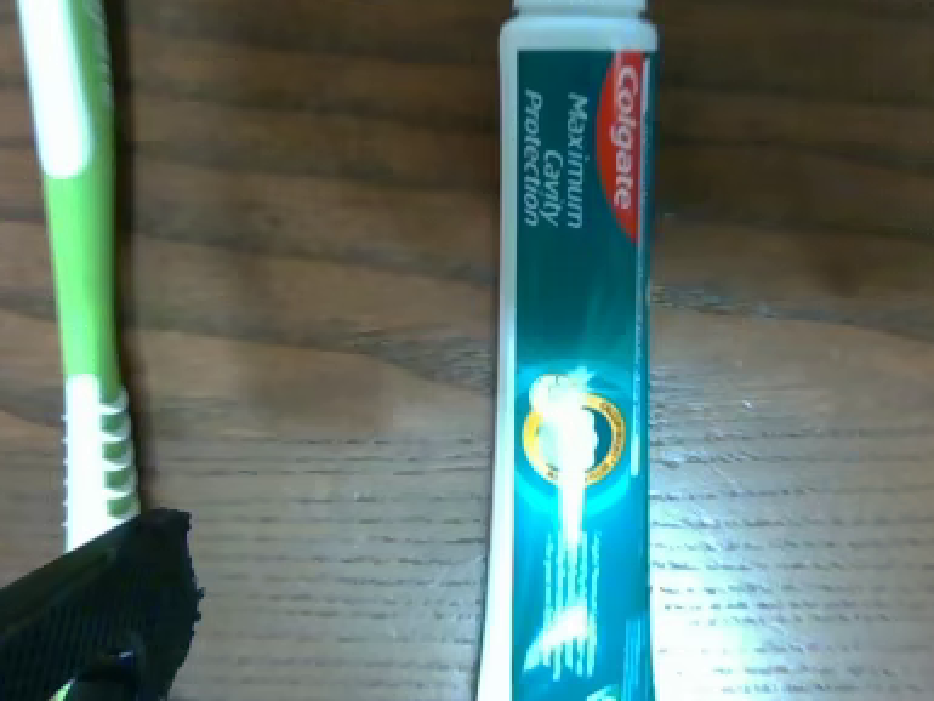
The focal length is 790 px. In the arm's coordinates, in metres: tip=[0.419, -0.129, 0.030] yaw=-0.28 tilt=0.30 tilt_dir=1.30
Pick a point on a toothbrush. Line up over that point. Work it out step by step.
Toothbrush: pixel (59, 13)
Where the gripper would land: (547, 480)
Offset right in the picture ≈ -0.071 m
Offset up in the picture ≈ 0.066 m
Picture right, in the arm's axes = (cos(yaw), sin(yaw)) = (cos(-0.28), sin(-0.28)) = (0.961, -0.276)
Picture up, in the arm's axes = (-sin(yaw), cos(yaw)) = (0.276, 0.961)
Move = offset right × picture right + offset up × picture up = -0.071 × (0.961, -0.276) + 0.066 × (0.276, 0.961) = (-0.050, 0.083) m
Goal = tip + move = (0.419, -0.129) + (-0.050, 0.083) = (0.369, -0.046) m
Distance to move = √((-0.050)² + 0.083²) = 0.097 m
Already lined up (within 0.02 m)? 0.097 ≥ 0.02, so no
